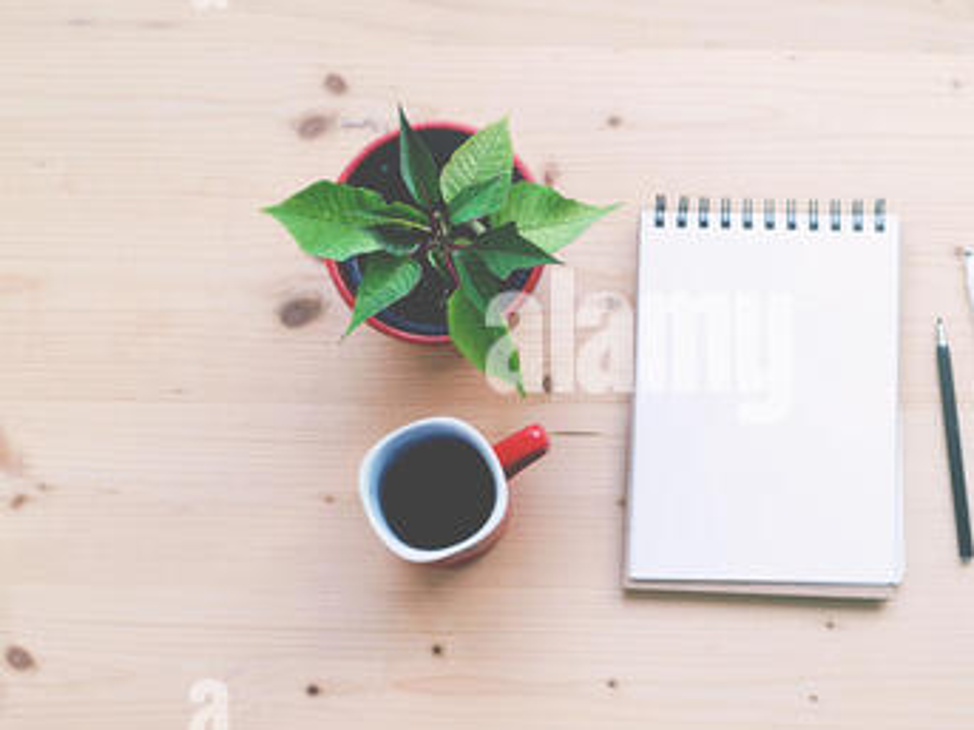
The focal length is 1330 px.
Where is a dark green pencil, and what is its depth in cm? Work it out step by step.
Location: (955, 447)
Edge pixels: (938, 319), (966, 558)
Size in pixels = sqrt((966 - 938)^2 + (558 - 319)^2) = 241 px
Actual size ≈ 13.4 cm
Depth = focal length * actual size / size in pixels = 1330 * 13.4 / 241 = 74.0 cm
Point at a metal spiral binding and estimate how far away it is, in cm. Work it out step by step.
Location: (770, 214)
Edge pixels: (654, 211), (884, 217)
Size in pixels = sqrt((884 - 654)^2 + (217 - 211)^2) = 230 px
Actual size ≈ 13.0 cm
Depth = focal length * actual size / size in pixels = 1330 * 13.0 / 230 = 75.2 cm
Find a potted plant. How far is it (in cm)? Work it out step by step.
Location: (438, 237)
Edge pixels: (265, 208), (557, 262)
Size in pixels = sqrt((557 - 265)^2 + (262 - 208)^2) = 297 px
Actual size ≈ 14.0 cm
Depth = focal length * actual size / size in pixels = 1330 * 14.0 / 297 = 62.7 cm
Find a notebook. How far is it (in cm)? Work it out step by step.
Location: (768, 401)
Edge pixels: (765, 592), (768, 203)
Size in pixels = sqrt((768 - 765)^2 + (592 - 203)^2) = 389 px
Actual size ≈ 21.8 cm
Depth = focal length * actual size / size in pixels = 1330 * 21.8 / 389 = 74.5 cm
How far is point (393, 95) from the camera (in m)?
0.767
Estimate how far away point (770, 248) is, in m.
0.749
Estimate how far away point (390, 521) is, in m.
0.680
